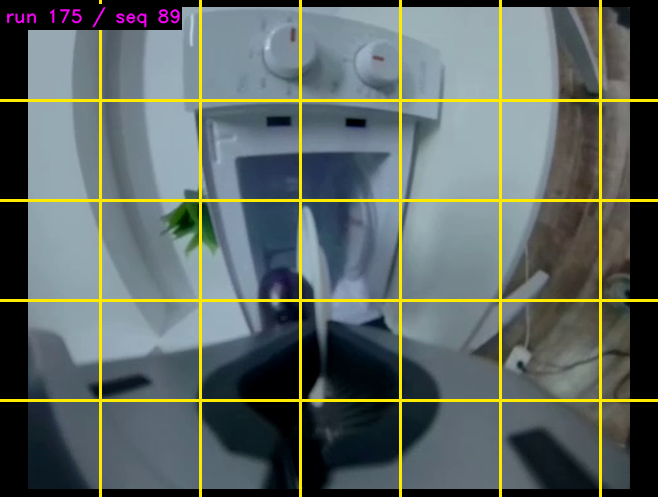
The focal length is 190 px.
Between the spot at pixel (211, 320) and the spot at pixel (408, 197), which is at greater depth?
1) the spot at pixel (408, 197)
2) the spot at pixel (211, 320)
2

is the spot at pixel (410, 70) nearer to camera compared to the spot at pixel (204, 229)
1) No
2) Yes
2

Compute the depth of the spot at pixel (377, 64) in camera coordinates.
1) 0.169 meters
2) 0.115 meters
2

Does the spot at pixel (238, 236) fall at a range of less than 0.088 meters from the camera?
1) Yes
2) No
2

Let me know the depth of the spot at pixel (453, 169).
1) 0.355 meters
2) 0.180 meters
2

